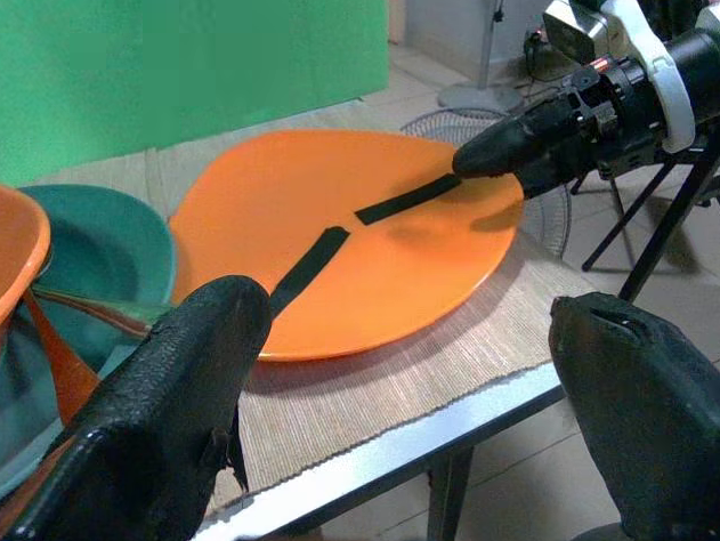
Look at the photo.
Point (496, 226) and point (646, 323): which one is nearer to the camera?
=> point (646, 323)
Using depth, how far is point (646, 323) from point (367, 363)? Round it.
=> 7 inches
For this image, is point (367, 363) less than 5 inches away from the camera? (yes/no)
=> no
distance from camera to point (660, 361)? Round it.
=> 3 inches
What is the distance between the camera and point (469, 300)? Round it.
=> 10 inches
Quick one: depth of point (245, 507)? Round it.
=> 7 inches
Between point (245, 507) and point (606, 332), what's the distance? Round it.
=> 7 inches
